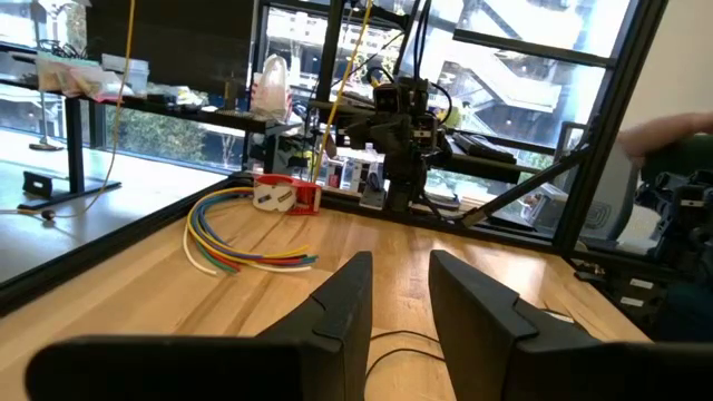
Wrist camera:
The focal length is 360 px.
The spot at pixel (269, 274) appears at a camera distance of 0.48 m.
Of the two, the spot at pixel (384, 136) and the spot at pixel (579, 35), the one nearest the camera is the spot at pixel (384, 136).
The spot at pixel (499, 36) sits 3.13 m from the camera.
